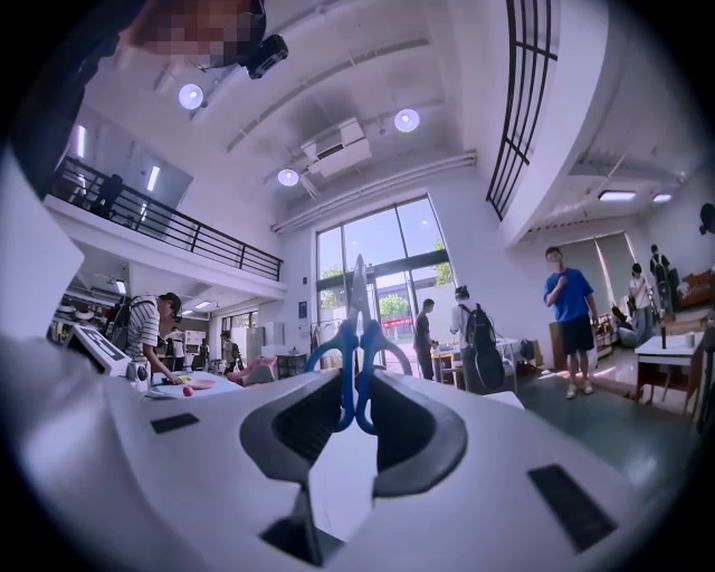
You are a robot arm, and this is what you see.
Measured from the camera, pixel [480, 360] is 156 cm away.
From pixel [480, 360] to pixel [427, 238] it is 307 cm.
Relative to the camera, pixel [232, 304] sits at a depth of 551 cm.
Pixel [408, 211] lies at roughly 424 cm from the camera.
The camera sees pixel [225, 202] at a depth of 359 cm.
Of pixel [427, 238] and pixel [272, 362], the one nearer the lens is pixel [272, 362].
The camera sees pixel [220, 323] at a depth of 577 cm.
